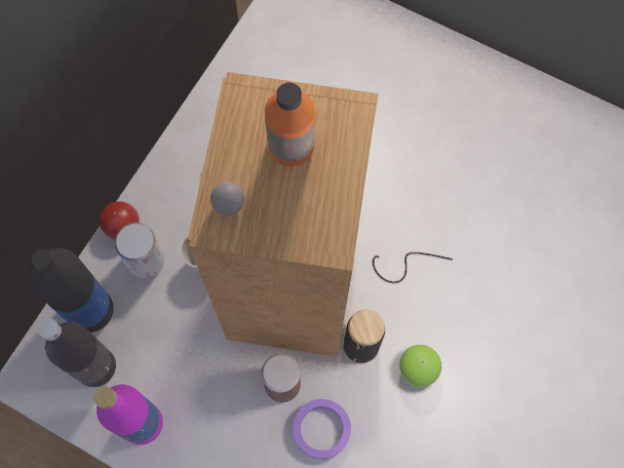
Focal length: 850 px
- Camera distance of the jar at (364, 335)?
A) 0.81 metres
B) 1.42 metres
C) 2.48 metres
D) 4.35 metres
- B
- Camera distance of the spot at (449, 398)?
A) 1.54 metres
B) 0.80 metres
- A
- Camera distance of the spot at (470, 376)?
A) 3.86 metres
B) 2.45 metres
C) 1.55 metres
- C
- Camera distance of the bottle at (290, 125)?
A) 2.02 metres
B) 1.01 metres
C) 0.50 metres
- B
- Camera distance of the spot at (447, 101)?
A) 3.45 metres
B) 0.88 metres
C) 1.74 metres
- C
